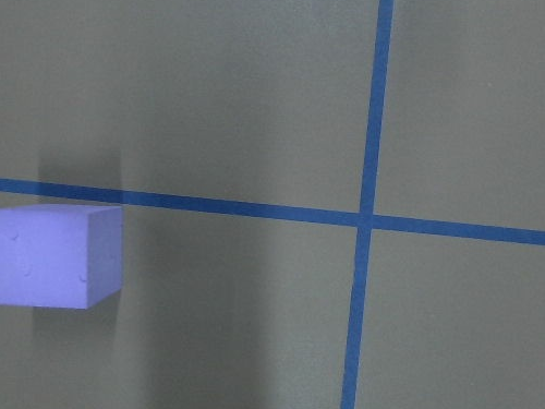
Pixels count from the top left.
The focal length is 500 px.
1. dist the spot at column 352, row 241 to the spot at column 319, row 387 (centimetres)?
Straight line: 11 centimetres.
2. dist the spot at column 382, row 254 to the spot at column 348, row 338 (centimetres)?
Straight line: 7 centimetres.
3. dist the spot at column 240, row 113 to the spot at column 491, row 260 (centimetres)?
Straight line: 21 centimetres.
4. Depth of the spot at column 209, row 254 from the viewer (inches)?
15 inches, roughly.
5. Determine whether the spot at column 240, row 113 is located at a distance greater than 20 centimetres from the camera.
Yes
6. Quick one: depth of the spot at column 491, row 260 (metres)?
Estimated at 0.36 metres.
